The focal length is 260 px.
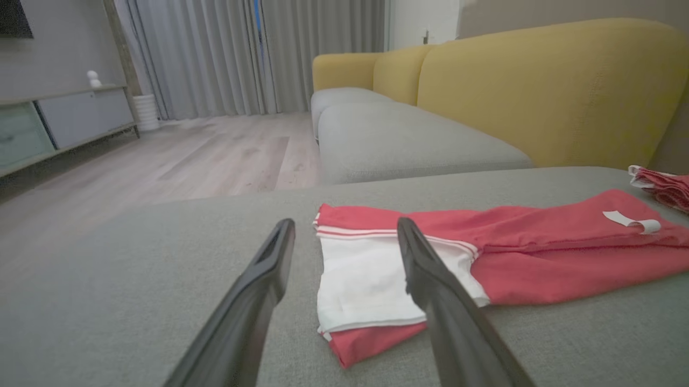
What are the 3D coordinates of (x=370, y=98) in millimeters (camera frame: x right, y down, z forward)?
(170, -709, 1747)

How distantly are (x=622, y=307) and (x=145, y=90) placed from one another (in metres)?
4.253

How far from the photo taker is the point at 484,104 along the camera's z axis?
37.74 inches

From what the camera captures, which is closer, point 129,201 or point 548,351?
point 548,351

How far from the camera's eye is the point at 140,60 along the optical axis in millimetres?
3041

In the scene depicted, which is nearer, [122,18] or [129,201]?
[129,201]

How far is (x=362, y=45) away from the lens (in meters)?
3.268

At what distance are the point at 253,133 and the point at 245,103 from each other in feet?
3.898

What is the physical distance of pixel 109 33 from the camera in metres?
2.427

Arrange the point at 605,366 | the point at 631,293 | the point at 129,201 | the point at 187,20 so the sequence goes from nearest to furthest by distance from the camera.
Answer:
the point at 605,366
the point at 631,293
the point at 129,201
the point at 187,20

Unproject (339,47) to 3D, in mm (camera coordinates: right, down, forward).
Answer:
(-64, -1977, 3253)

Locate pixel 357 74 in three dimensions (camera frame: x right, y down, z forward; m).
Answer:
(0.130, -1.293, 2.587)

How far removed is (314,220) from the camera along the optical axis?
34.9 centimetres

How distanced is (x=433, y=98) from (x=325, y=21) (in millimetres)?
2486

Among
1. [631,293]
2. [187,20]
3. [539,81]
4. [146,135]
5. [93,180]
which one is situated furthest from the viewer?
[187,20]

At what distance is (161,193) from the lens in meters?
1.350

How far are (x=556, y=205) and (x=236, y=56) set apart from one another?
3.715 m

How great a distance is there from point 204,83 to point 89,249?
365.0cm

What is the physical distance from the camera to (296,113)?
3.461 metres

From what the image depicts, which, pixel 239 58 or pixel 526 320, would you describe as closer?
pixel 526 320

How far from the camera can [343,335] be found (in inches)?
7.41

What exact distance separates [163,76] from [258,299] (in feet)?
13.613

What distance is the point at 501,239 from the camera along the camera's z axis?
0.256m
